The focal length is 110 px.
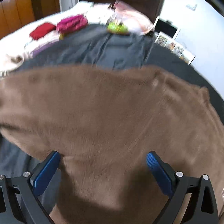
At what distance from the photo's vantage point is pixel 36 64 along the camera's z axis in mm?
170

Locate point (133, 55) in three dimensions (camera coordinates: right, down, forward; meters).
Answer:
(0.053, -0.131, 0.218)

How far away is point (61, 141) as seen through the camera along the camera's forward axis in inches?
4.48

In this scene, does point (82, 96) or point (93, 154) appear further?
point (82, 96)

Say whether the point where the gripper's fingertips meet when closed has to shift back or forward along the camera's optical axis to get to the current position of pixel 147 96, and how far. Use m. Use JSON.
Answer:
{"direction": "forward", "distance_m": 0.034}

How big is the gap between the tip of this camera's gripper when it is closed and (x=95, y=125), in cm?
3.0

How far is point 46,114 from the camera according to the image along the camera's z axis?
0.124m

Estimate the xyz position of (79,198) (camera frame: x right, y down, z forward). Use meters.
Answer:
(-0.035, 0.098, 0.087)

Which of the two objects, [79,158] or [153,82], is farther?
[153,82]

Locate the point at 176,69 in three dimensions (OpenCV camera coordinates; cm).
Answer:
(16.7, -10.9, 22.1)

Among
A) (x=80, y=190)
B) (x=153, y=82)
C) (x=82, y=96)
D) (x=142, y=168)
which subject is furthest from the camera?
(x=153, y=82)

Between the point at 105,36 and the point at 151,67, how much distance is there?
16.4 cm

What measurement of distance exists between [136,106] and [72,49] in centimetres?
19.6

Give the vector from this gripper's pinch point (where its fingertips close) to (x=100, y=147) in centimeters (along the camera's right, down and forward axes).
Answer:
(-0.3, -0.4, -1.0)

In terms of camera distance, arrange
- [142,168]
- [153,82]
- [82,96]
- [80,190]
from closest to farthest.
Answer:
[80,190]
[142,168]
[82,96]
[153,82]

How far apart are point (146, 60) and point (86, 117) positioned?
0.189m

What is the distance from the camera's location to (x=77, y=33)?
26.2 centimetres

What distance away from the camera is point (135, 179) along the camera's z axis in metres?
0.105

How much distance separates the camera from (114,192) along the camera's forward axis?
3.75 inches

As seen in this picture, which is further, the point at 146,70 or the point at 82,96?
the point at 146,70

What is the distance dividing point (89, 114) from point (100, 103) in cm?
2.1

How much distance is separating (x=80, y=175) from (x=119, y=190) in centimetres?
4.8

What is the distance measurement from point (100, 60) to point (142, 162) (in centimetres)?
18.8

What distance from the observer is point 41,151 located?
0.102m

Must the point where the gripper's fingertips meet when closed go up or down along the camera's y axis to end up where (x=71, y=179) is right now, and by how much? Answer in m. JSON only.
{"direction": "down", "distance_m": 0.031}

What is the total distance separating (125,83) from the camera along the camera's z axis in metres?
0.164

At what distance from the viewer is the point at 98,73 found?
16.5cm
